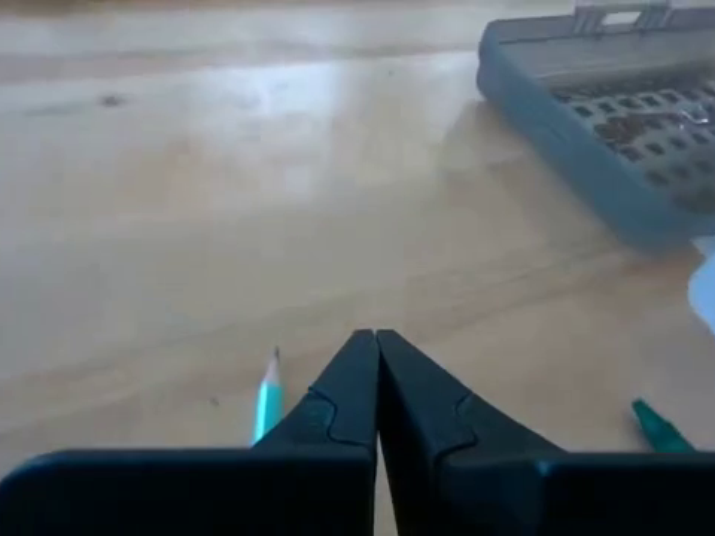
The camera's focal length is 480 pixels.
Operator: Who's farther from the camera here, the point at <279, 383> or the grey lid near <638, 112>? Tell me briefly.
Robot: the grey lid near <638, 112>
Operator: Farther one, the teal pencil near <265, 405> or the point at <262, 55>? Tell me briefly.
Robot: Farther: the point at <262, 55>
Operator: Report the depth value at the point at <571, 88>. Tell me briefly.
Robot: Roughly 26.5 centimeters from the viewpoint.
Operator: What's the straight distance from the grey lid near <638, 112> over to the teal pencil near <265, 405>? Tell me briefly.
Robot: approx 25.3 centimeters
Operator: Is the point at <668, 262> or the point at <407, 399> the nearer one? Answer in a sentence.
Robot: The point at <407, 399> is in front.
Operator: Let me know the depth of the point at <321, 143>. Tell me briefly.
Robot: 20.7 centimeters from the camera.
Operator: Along the viewing direction, how far away is the point at <563, 130>? Tell me briefly.
Robot: Maybe 20.9 centimeters.
Operator: How far is it from the point at <571, 88> over to the point at <321, 143>? Tell me briefly.
Robot: Best guess: 15.0 centimeters.
